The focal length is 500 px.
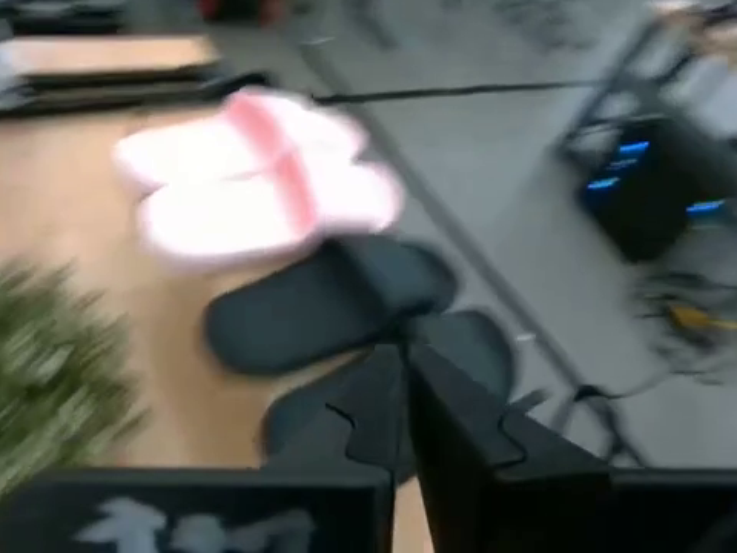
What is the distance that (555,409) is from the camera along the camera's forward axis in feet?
5.666

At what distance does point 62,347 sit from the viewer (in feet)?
1.043

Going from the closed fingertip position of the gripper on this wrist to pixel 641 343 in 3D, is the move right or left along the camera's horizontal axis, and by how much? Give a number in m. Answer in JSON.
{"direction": "right", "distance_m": 1.121}

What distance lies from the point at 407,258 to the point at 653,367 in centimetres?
195.0

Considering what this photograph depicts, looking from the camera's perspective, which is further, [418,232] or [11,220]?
[418,232]

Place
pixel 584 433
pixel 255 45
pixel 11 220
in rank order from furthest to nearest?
pixel 255 45 > pixel 584 433 > pixel 11 220

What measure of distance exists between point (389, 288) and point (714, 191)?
2.241 m

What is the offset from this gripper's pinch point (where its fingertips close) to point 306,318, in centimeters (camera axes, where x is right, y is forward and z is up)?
(-5.6, 28.0, -1.4)

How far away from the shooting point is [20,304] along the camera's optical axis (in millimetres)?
323

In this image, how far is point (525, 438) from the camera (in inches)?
2.53

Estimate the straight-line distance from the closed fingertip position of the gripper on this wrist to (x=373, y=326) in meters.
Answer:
0.288

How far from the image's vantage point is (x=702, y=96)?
2.519m

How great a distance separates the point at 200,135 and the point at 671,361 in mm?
2175

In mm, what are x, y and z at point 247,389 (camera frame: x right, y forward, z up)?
(-129, 522, -120)

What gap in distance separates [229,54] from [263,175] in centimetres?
244.6

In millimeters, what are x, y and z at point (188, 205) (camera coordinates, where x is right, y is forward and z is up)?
(-155, 418, 61)

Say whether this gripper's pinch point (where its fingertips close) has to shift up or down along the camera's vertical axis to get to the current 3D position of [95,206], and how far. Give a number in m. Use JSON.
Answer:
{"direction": "up", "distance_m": 0.105}

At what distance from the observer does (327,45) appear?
2.956 meters

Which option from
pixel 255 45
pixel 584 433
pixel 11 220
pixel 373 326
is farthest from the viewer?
pixel 255 45

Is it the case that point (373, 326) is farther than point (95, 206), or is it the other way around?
point (95, 206)

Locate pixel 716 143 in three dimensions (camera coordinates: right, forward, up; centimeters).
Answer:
(149.1, 216.2, 57.0)

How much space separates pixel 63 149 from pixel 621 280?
2.303 m

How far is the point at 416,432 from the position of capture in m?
0.092

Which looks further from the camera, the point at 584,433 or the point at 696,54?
the point at 696,54

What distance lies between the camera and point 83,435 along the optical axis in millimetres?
301

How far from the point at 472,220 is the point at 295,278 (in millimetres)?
1953

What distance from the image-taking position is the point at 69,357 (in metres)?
0.318
